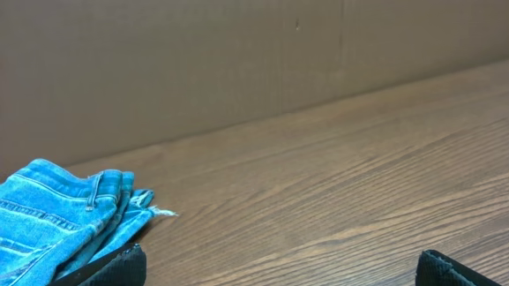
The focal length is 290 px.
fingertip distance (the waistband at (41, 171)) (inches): 16.9
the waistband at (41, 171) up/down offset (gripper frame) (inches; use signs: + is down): 4.3
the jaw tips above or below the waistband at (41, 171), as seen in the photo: below
